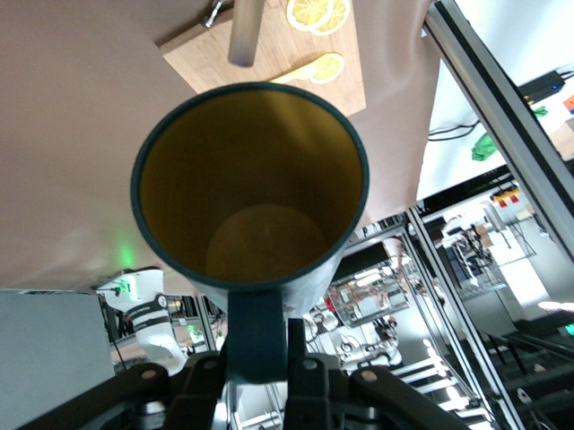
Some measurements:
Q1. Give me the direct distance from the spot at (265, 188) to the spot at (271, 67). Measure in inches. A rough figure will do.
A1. 15

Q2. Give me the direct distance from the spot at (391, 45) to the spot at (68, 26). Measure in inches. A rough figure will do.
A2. 17

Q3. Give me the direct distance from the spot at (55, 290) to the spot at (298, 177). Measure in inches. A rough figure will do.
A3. 45

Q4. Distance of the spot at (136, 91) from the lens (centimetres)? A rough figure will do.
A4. 47

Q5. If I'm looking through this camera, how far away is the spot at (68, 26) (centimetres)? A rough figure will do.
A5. 36

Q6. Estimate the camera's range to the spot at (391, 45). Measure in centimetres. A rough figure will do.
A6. 55

